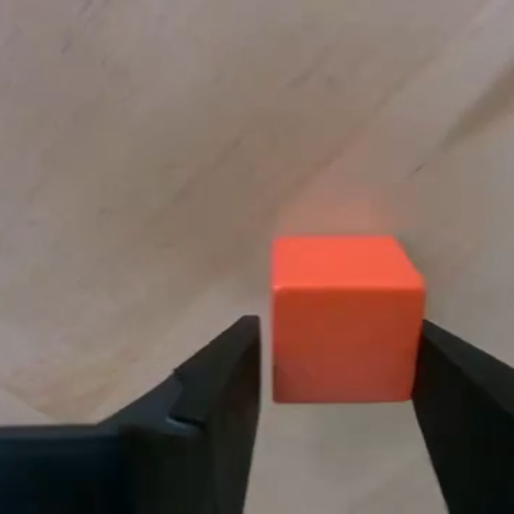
width across the red-orange cube:
29 mm.
viewer distance to the red-orange cube:
90 mm.
